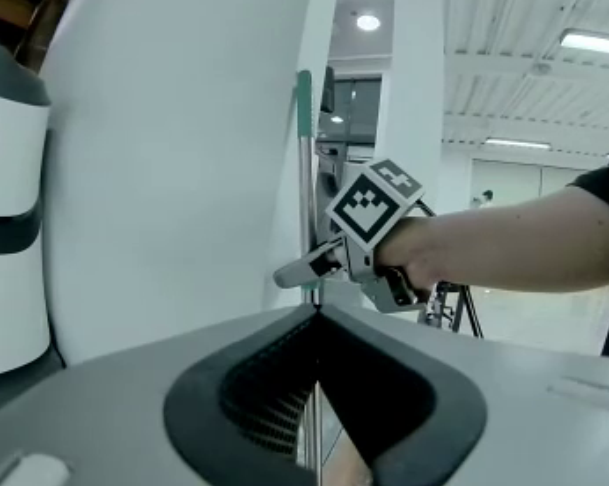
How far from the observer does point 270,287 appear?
36.4 cm

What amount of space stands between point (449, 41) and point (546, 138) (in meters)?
2.837

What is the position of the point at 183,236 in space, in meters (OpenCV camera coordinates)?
(-0.193, -0.005, 0.413)

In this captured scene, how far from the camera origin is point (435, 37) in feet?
2.956

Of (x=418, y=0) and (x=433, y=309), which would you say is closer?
(x=418, y=0)

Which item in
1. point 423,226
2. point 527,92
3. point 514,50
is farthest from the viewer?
point 527,92

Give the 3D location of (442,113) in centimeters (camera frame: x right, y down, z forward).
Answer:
(59.4, -52.7, 95.3)

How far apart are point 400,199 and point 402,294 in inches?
4.37

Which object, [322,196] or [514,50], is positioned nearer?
[322,196]

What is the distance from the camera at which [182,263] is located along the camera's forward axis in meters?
0.419

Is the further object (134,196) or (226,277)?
(134,196)

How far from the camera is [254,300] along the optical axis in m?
0.364

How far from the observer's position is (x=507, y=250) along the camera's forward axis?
0.206 m

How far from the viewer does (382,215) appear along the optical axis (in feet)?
0.815

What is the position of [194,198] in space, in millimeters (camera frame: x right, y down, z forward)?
(-173, -66, 398)

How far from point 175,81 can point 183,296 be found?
0.387m

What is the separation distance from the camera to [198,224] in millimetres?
398

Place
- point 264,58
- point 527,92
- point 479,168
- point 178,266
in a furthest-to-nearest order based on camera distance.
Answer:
point 479,168 → point 527,92 → point 178,266 → point 264,58

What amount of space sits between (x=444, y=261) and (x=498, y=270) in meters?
0.051

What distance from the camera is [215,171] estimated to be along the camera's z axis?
14.83 inches

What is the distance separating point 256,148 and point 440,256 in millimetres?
265

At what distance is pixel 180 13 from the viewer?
0.404m

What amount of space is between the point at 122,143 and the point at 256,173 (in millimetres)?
379
